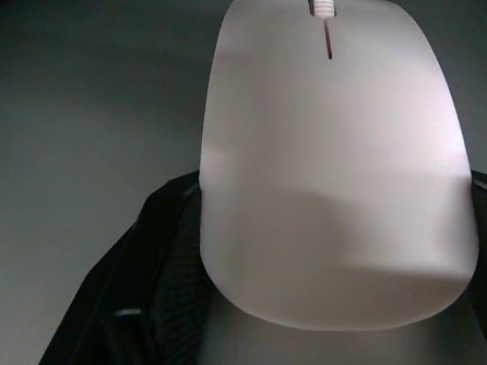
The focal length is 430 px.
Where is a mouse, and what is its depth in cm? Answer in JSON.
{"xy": [339, 226], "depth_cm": 7.9}
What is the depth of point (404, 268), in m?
0.077
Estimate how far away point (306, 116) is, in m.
0.092
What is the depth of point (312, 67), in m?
0.103
